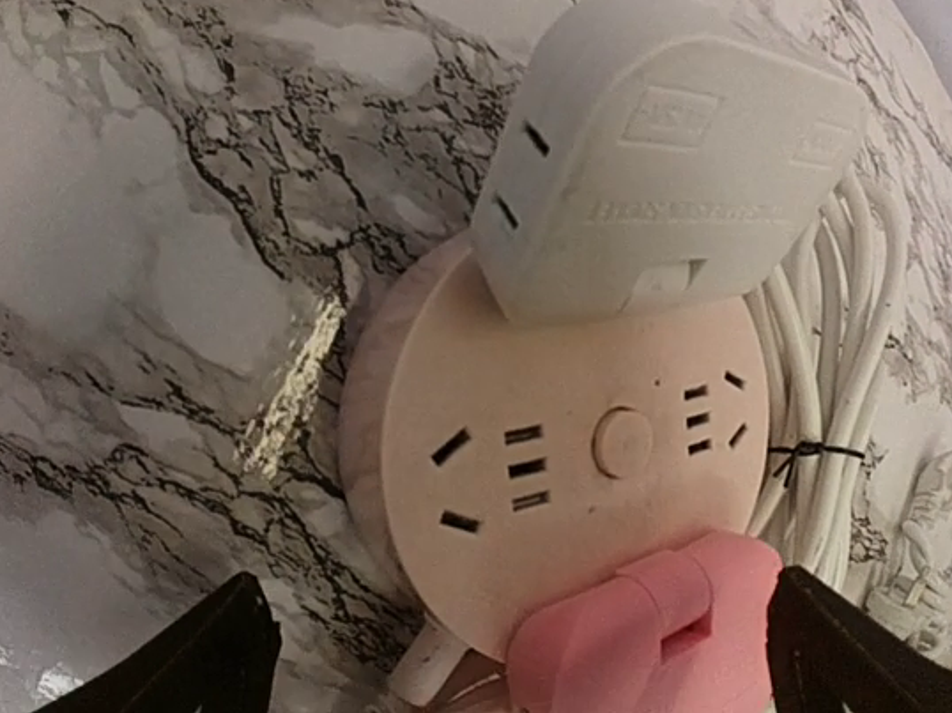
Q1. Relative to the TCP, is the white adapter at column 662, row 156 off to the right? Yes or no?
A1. Yes.

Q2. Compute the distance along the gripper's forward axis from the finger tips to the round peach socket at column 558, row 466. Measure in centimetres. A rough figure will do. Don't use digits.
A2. Two centimetres.

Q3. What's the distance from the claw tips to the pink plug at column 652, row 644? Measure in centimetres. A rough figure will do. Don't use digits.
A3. Three centimetres.

